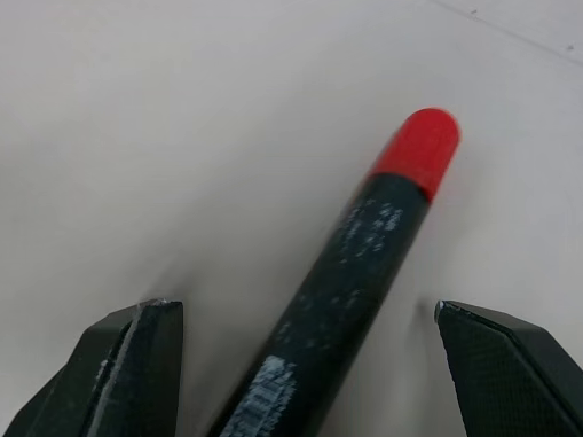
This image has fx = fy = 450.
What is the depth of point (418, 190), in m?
0.109
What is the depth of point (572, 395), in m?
0.062
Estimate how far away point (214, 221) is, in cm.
11.6
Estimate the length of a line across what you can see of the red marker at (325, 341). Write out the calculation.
Real size ≈ 1.7 cm
Edge pixels: (282, 316), (353, 358)
Size in pixels = √((353 - 282)² + (358 - 316)²) = 82 px
